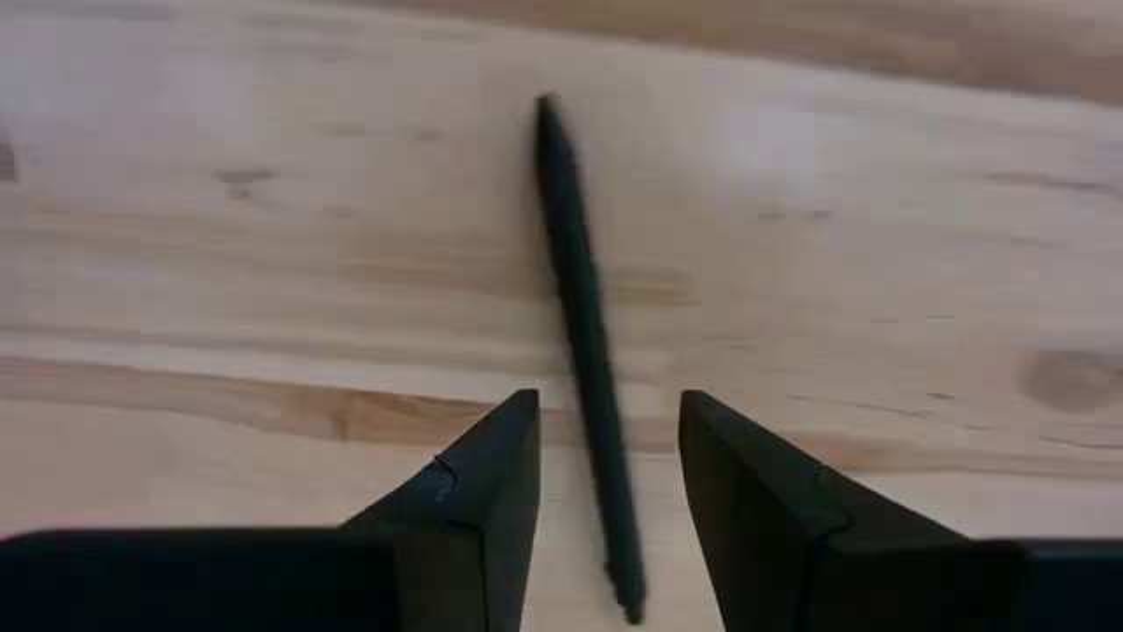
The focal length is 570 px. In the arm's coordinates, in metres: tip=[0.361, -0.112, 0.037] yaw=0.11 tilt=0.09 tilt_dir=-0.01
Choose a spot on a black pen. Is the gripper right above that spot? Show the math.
Black pen: at (583, 343)
Spot straight below the gripper: (594, 348)
Offset right in the picture ≈ -0.002 m
Offset up in the picture ≈ 0.001 m
Picture right, in the arm's axes = (cos(yaw), sin(yaw)) = (cos(0.11), sin(0.11)) = (0.994, 0.110)
Picture up, in the arm's axes = (-sin(yaw), cos(yaw)) = (-0.110, 0.994)
Move = offset right × picture right + offset up × picture up = -0.002 × (0.994, 0.110) + 0.001 × (-0.110, 0.994) = (-0.002, 0.001) m
Goal = tip + move = (0.361, -0.112) + (-0.002, 0.001) = (0.359, -0.111) m
Distance to move = √((-0.002)² + 0.001²) = 0.002 m
Lined up (within 0.02 m)? 0.002 < 0.02, so yes
